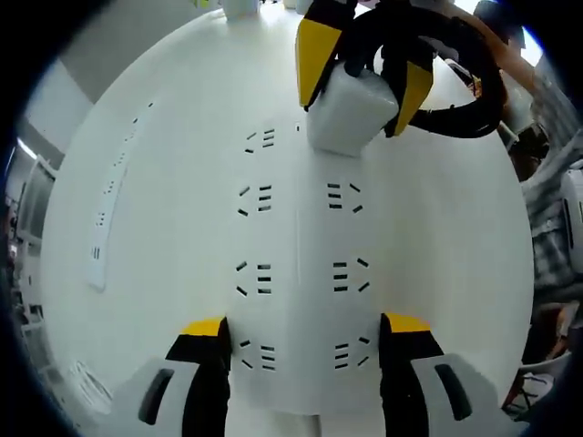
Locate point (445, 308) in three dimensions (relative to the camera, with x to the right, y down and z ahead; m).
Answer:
(0.112, 0.061, 0.107)

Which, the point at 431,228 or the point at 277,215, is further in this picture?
the point at 431,228

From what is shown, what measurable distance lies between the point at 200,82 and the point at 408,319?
287 millimetres

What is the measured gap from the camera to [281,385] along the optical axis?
7.5 cm

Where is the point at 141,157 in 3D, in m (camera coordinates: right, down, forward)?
(-0.152, -0.068, 0.128)

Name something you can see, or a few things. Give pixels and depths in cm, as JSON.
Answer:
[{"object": "charger", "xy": [349, 111], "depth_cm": 7.6}, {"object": "power strip", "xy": [299, 273], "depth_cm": 8.9}]

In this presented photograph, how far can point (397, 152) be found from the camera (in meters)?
0.135

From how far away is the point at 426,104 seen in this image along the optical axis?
15.7 centimetres

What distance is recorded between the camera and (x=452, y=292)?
0.110 meters

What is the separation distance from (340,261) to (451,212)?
11.7 centimetres

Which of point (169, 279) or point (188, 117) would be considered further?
point (188, 117)

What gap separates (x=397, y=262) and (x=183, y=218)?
14.8 cm

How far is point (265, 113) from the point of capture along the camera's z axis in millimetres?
137

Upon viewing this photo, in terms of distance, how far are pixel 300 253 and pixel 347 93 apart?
77 millimetres

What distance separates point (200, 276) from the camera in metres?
0.107

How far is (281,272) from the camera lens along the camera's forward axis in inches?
3.56

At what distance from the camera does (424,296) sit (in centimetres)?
11.0

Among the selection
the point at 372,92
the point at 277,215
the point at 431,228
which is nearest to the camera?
the point at 372,92
